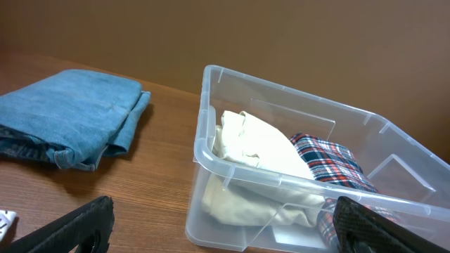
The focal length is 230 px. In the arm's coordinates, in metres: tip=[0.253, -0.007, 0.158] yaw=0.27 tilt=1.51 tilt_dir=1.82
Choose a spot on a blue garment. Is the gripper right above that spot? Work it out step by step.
Blue garment: at (69, 116)
Going straight down, the gripper lands: below the picture
Error right in the picture ≈ -0.183 m
Error up in the picture ≈ 0.208 m
Picture right, in the arm's axes = (cos(yaw), sin(yaw)) = (cos(0.27), sin(0.27)) = (0.964, 0.267)
Picture up, in the arm's axes = (-sin(yaw), cos(yaw)) = (-0.267, 0.964)
Move = error right * picture right + error up * picture up = -0.183 * (0.964, 0.267) + 0.208 * (-0.267, 0.964) = (-0.232, 0.152) m
Target = tip + move = (0.253, -0.007) + (-0.232, 0.152) = (0.021, 0.145) m
Distance to move = sqrt((-0.232)^2 + 0.152^2) = 0.277 m
Lined up (within 0.02 m)? 0.277 >= 0.02, so no
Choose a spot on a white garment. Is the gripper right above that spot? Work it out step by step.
White garment: at (250, 143)
Going straight down, the gripper lands: below the picture
Error right in the picture ≈ 0.069 m
Error up in the picture ≈ 0.216 m
Picture right, in the arm's axes = (cos(yaw), sin(yaw)) = (cos(0.27), sin(0.27)) = (0.964, 0.267)
Picture up, in the arm's axes = (-sin(yaw), cos(yaw)) = (-0.267, 0.964)
Move = error right * picture right + error up * picture up = 0.069 * (0.964, 0.267) + 0.216 * (-0.267, 0.964) = (0.009, 0.227) m
Target = tip + move = (0.253, -0.007) + (0.009, 0.227) = (0.262, 0.220) m
Distance to move = sqrt(0.009^2 + 0.227^2) = 0.227 m
Lined up (within 0.02 m)? 0.227 >= 0.02, so no
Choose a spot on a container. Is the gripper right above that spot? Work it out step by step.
Container: at (408, 173)
Going straight down, the gripper lands: below the picture
Error right in the picture ≈ 0.341 m
Error up in the picture ≈ 0.220 m
Picture right, in the arm's axes = (cos(yaw), sin(yaw)) = (cos(0.27), sin(0.27)) = (0.964, 0.267)
Picture up, in the arm's axes = (-sin(yaw), cos(yaw)) = (-0.267, 0.964)
Move = error right * picture right + error up * picture up = 0.341 * (0.964, 0.267) + 0.220 * (-0.267, 0.964) = (0.270, 0.303) m
Target = tip + move = (0.253, -0.007) + (0.270, 0.303) = (0.523, 0.296) m
Distance to move = sqrt(0.270^2 + 0.303^2) = 0.406 m
Lined up (within 0.02 m)? 0.406 >= 0.02, so no
